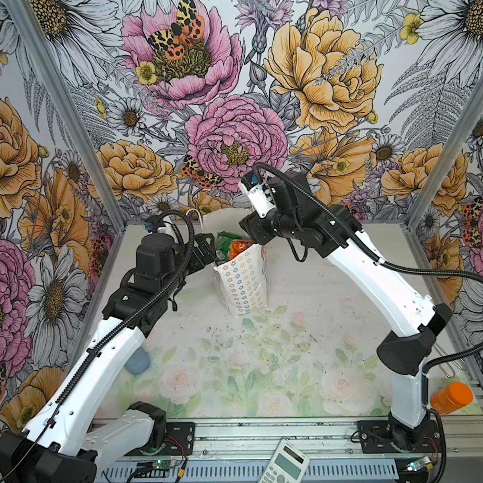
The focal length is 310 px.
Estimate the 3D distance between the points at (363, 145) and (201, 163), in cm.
55.3
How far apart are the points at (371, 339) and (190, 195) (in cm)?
81.2
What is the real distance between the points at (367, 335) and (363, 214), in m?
0.534
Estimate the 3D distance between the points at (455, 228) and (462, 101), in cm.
38.8
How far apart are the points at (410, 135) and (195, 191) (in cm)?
76.8
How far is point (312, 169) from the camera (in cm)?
109.2
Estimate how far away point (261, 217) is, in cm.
63.4
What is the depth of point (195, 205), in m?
1.218
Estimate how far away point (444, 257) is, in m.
1.079
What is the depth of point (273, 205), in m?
0.646
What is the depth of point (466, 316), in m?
0.974
